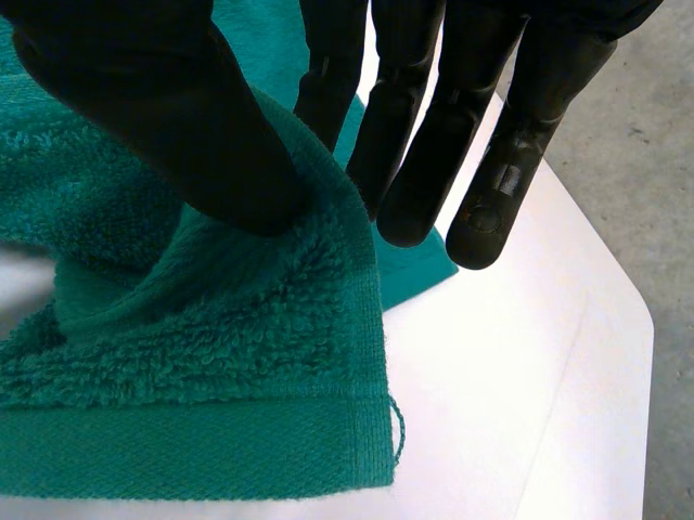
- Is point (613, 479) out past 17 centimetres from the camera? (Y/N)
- Y
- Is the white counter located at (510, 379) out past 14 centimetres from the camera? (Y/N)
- Y
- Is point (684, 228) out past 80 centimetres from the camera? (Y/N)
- N
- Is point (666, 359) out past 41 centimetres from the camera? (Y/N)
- Y
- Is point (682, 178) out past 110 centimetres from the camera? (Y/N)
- N
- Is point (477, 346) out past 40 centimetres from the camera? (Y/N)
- N
